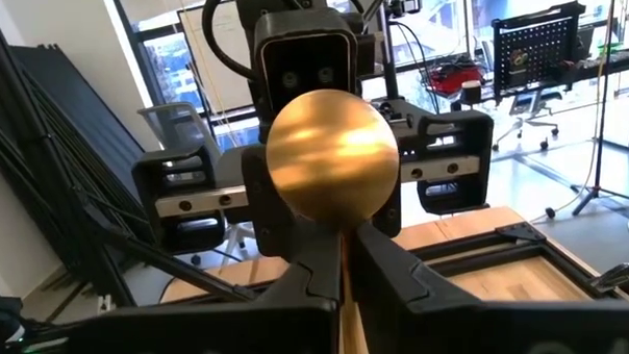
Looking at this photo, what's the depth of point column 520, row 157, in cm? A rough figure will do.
293

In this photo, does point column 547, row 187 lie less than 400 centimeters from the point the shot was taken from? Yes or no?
yes

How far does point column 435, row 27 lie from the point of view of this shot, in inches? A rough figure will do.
126

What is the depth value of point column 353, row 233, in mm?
94

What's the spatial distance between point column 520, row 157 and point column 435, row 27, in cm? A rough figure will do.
146

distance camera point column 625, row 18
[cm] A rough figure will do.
305

